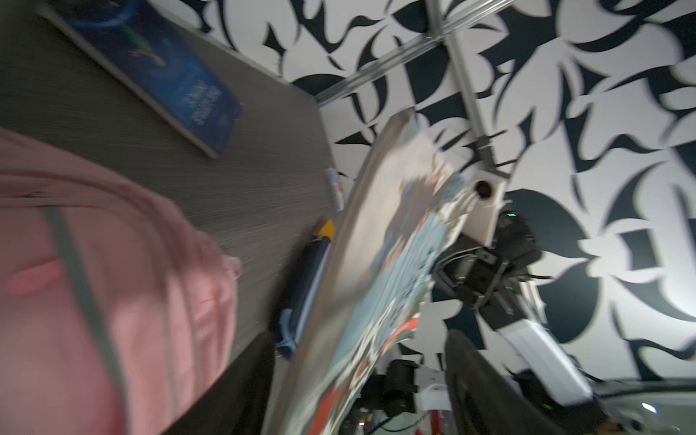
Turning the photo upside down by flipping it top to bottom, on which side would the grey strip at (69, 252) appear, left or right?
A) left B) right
A
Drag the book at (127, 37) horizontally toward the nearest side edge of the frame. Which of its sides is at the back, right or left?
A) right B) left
A
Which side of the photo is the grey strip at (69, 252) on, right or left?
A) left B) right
A
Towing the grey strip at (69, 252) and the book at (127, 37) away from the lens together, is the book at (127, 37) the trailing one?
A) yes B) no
B
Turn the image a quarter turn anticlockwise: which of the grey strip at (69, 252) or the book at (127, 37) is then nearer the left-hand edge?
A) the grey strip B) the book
B
